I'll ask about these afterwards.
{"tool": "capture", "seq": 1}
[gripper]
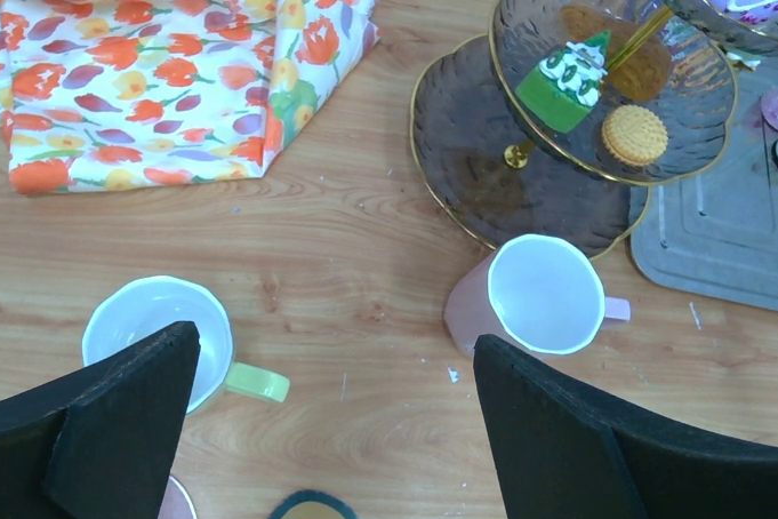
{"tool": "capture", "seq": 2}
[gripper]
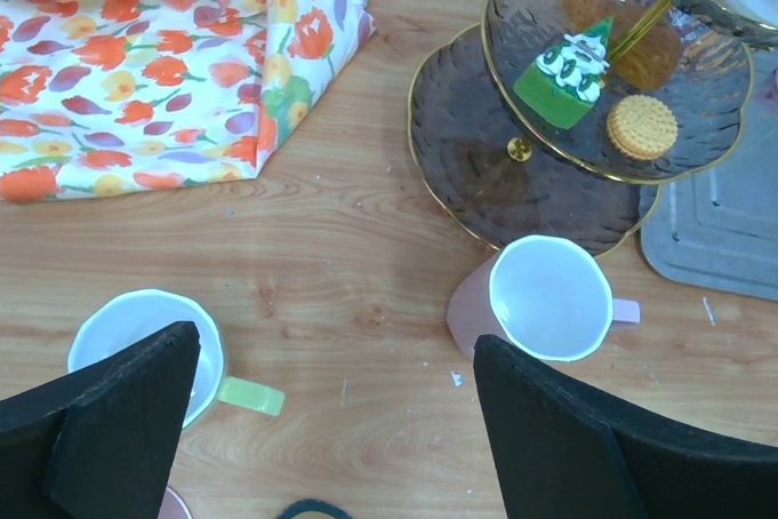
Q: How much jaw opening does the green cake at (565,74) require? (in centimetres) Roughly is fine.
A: 4
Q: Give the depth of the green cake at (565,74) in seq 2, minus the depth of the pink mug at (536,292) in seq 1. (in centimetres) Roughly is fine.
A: -6
